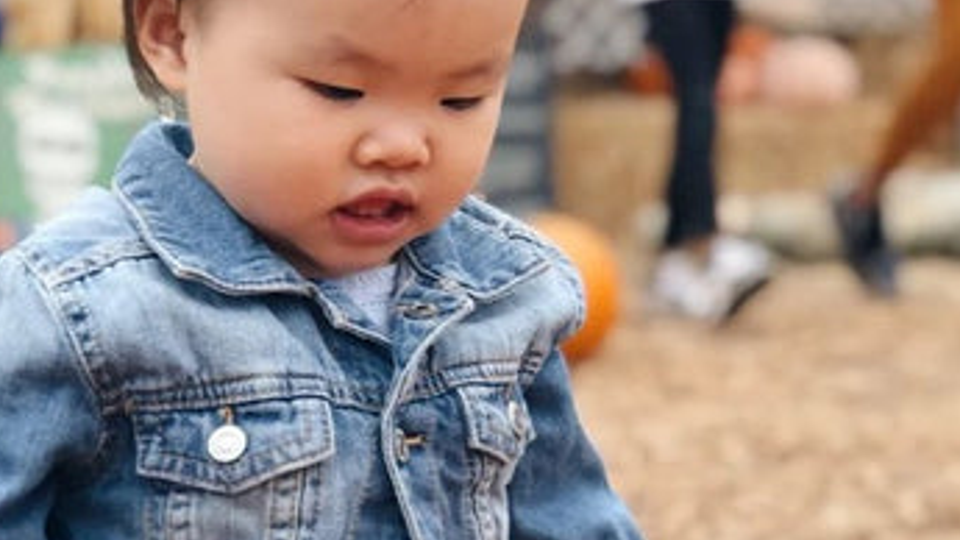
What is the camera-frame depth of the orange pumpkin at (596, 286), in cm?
575.0
